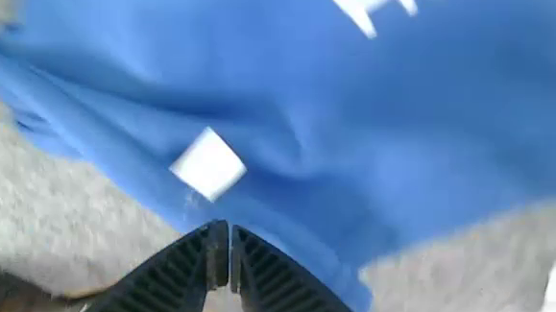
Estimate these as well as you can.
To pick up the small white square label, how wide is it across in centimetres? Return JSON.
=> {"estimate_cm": 2.5}
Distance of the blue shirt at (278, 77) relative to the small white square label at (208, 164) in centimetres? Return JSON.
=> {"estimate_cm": 4.8}
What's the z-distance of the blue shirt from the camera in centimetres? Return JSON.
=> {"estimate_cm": 16.3}
